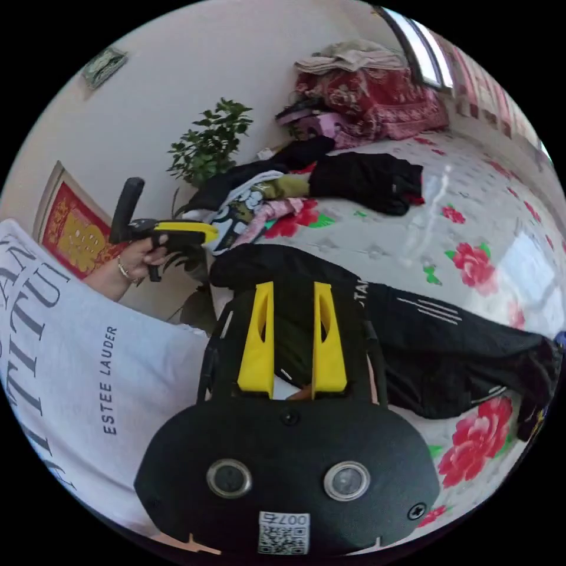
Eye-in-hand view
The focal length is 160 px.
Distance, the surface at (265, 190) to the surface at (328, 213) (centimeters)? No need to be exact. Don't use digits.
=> nineteen centimetres
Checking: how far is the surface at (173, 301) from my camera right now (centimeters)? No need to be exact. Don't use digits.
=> one hundred thirty centimetres
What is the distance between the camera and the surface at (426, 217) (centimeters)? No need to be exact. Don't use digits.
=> thirty-one centimetres
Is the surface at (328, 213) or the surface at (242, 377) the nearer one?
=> the surface at (242, 377)
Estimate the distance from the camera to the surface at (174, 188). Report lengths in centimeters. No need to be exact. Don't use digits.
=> seventy-nine centimetres
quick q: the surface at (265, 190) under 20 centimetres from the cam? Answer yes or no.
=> no
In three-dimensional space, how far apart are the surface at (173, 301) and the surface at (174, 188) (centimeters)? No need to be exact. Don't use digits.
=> ninety-five centimetres
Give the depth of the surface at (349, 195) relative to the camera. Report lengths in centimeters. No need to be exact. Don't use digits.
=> forty-two centimetres
